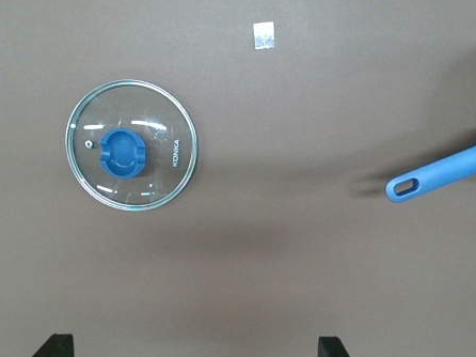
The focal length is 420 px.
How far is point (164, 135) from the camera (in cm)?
53.1
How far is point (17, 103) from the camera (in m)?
0.53
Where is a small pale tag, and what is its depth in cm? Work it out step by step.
Pixel: (264, 35)
Edges: (264, 21), (264, 49)
Apparent span = 49 − 21 = 28 px
Actual span ≈ 3.3 cm
Distance = focal length × actual span / apparent span = 420 × 3.3 / 28 = 49.5 cm
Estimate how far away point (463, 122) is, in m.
0.53
